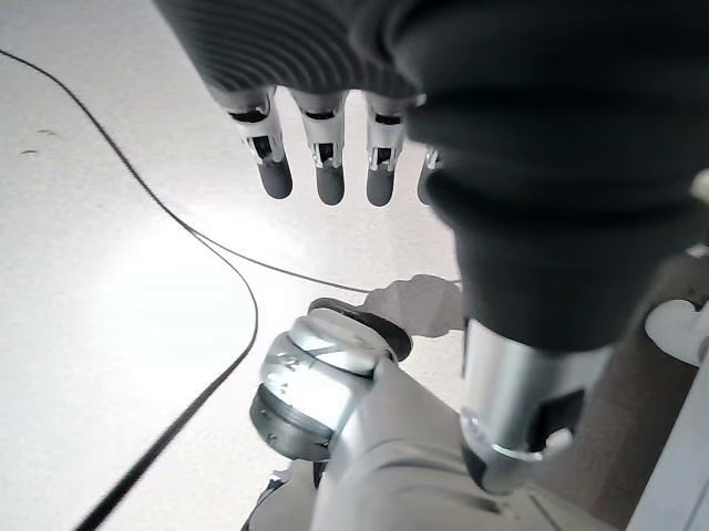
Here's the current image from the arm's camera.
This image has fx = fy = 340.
Question: I want to know how far the spot at pixel (x=228, y=283) is from the camera.
Options: 36.8 cm | 61.9 cm
Answer: 61.9 cm

Question: please estimate depth for the spot at pixel (x=112, y=261)
Options: 20.6 cm | 111.7 cm | 36.2 cm | 63.5 cm
Answer: 63.5 cm

Question: Between the spot at pixel (x=117, y=350) and the spot at pixel (x=28, y=122), how far is it?
Options: 46.0 cm | 80.6 cm
Answer: 46.0 cm

